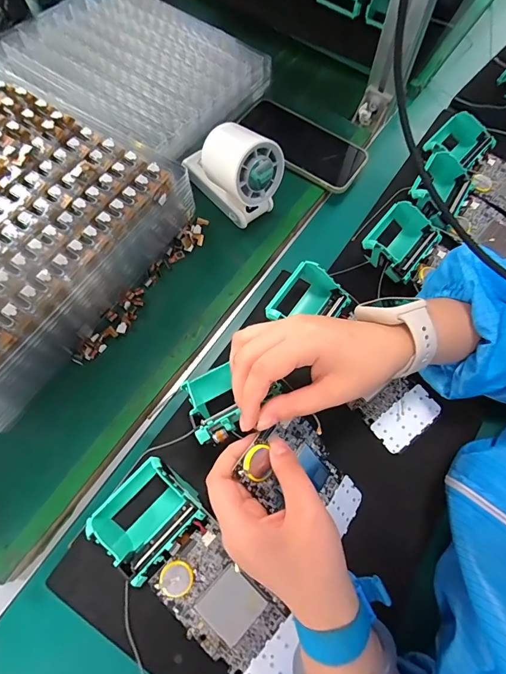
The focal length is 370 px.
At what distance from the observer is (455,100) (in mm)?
507

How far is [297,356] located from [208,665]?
24.2 cm

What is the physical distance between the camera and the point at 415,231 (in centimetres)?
40.2

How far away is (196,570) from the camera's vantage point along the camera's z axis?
0.947 feet

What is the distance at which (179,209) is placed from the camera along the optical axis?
0.407 meters

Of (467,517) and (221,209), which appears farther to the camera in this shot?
(221,209)

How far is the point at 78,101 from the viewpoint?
455mm

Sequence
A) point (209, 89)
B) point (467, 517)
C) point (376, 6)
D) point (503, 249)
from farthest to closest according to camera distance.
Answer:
point (376, 6), point (209, 89), point (503, 249), point (467, 517)

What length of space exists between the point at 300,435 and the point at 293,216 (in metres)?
0.259

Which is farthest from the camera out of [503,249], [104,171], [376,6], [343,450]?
[376,6]

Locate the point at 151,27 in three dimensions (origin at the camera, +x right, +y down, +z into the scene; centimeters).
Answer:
(-13.5, -41.6, 51.3)

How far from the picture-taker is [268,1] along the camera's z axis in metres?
0.552

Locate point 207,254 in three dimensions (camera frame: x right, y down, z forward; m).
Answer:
(-0.048, -0.090, 0.409)

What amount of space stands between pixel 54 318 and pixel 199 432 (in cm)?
17.2

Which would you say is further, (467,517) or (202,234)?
(202,234)

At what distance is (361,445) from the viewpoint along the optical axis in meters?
0.331

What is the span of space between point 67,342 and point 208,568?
23.1 cm

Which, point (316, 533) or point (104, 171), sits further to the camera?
point (104, 171)

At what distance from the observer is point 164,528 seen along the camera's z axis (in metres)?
0.295

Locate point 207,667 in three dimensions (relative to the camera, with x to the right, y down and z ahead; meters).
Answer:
(-0.032, 0.244, 0.274)

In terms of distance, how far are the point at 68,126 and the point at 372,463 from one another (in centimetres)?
43.4

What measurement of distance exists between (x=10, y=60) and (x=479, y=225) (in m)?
0.600

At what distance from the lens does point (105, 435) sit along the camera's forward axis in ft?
1.140
